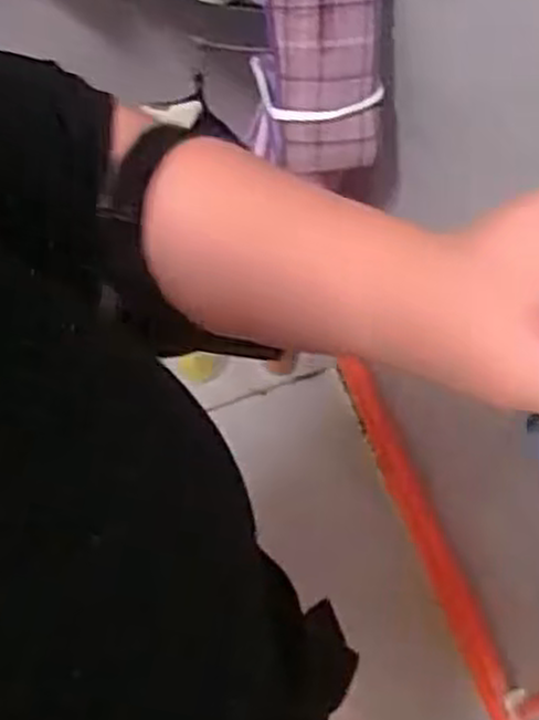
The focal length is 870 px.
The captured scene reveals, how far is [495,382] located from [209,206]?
0.129m

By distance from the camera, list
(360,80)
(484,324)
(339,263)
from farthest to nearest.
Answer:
(360,80) > (339,263) > (484,324)

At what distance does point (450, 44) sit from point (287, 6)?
12.9 cm

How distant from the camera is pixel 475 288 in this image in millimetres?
276

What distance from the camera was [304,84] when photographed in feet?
2.241

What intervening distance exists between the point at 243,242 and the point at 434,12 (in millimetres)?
347

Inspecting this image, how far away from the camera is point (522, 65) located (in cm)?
57.9

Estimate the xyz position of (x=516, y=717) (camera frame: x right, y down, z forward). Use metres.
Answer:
(0.281, 0.402, 1.008)

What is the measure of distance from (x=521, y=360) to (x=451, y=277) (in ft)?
0.117

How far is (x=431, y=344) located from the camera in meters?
0.298

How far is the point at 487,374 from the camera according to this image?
283mm

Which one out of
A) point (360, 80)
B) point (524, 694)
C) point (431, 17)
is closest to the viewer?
point (431, 17)

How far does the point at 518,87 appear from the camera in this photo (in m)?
0.601

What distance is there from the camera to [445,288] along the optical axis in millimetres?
286

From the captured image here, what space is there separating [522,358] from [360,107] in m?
0.467

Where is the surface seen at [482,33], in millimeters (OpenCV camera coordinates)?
(147, -226, 575)

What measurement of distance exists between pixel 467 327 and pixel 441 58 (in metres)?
0.402

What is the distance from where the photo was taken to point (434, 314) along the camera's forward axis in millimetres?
293

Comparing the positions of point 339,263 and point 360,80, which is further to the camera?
point 360,80

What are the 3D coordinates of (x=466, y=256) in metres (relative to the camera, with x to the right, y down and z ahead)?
(0.064, -0.034, 0.277)

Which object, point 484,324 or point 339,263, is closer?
point 484,324

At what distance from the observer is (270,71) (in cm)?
75.3

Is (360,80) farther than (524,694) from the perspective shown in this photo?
No
